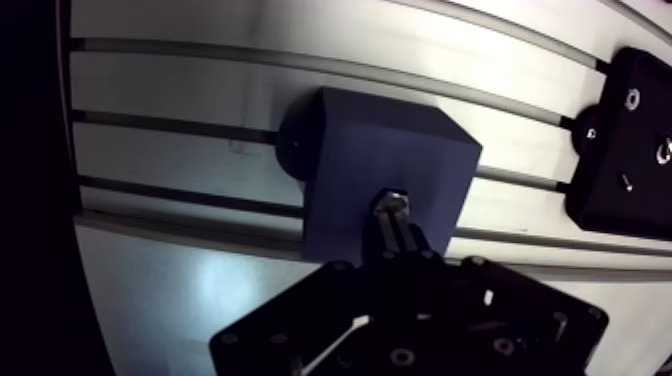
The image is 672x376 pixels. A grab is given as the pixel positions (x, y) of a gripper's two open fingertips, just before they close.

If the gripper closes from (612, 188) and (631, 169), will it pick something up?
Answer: Yes

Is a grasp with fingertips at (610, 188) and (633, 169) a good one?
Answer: Yes

